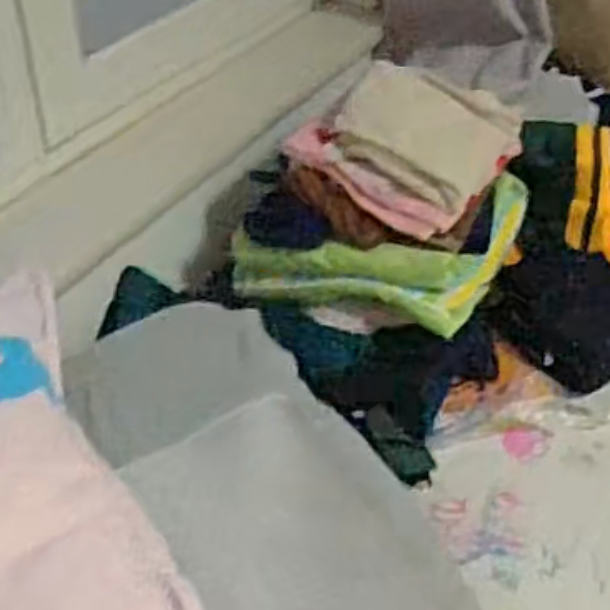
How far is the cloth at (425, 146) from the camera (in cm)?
111.8
